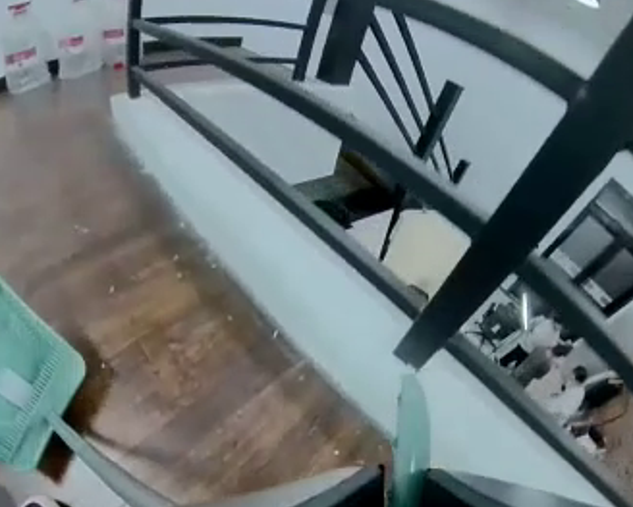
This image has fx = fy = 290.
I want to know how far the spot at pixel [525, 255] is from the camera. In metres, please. 0.269
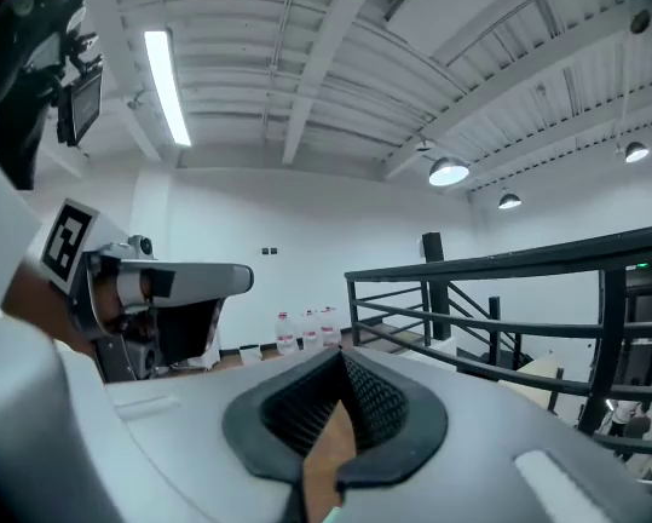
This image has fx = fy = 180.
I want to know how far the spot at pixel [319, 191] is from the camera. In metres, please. 2.657
